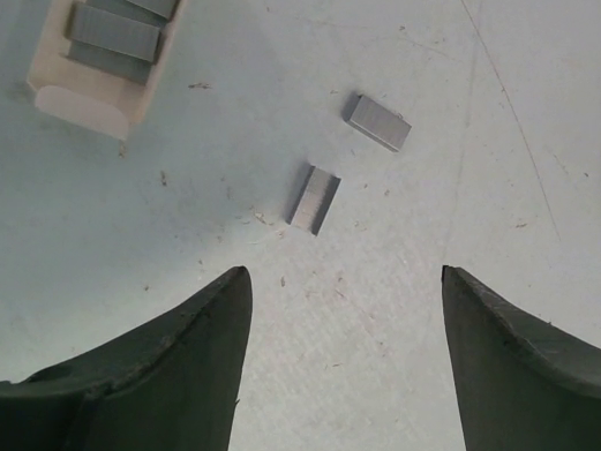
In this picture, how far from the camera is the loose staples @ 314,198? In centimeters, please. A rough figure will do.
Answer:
21cm.
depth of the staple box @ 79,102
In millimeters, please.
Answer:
165mm.
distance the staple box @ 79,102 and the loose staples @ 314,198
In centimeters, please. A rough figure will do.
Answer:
9cm.
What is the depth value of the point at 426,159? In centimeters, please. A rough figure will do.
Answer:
22cm.
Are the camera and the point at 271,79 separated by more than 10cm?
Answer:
Yep.
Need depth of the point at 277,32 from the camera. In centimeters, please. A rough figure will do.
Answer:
19cm.
